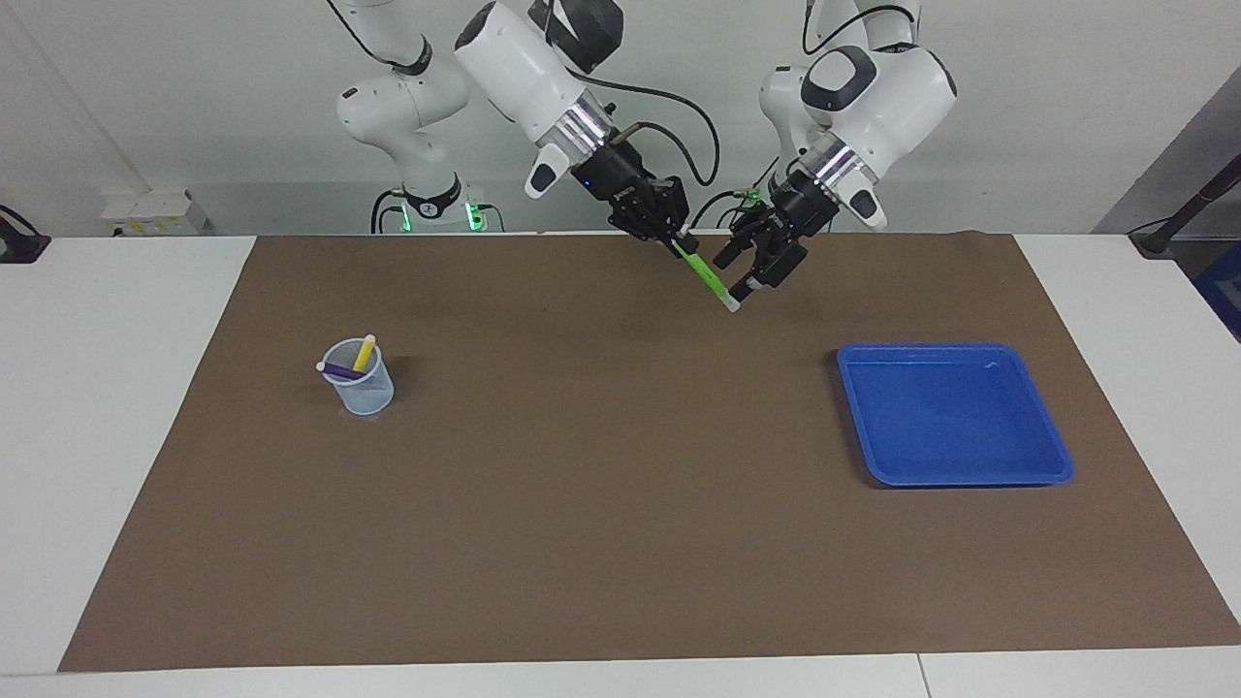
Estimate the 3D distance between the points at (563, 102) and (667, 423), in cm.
54.2
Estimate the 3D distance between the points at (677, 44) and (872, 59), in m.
1.00
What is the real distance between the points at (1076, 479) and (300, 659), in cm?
116.3
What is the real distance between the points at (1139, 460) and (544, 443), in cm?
97.1
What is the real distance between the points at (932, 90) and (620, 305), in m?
0.63
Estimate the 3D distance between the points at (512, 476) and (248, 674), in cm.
41.3
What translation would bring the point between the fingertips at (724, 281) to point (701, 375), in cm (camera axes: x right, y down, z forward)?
0.3, 13.7, 25.3
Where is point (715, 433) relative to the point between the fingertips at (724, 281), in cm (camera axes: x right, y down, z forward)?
1.6, 22.9, 18.5
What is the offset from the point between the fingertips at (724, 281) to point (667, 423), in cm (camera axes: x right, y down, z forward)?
-6.1, 21.3, 19.6
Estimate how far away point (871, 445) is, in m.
0.95
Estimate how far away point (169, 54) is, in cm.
153.2
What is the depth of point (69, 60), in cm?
152.4
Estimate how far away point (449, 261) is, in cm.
119.5
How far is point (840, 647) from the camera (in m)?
0.79
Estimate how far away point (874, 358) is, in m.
1.05
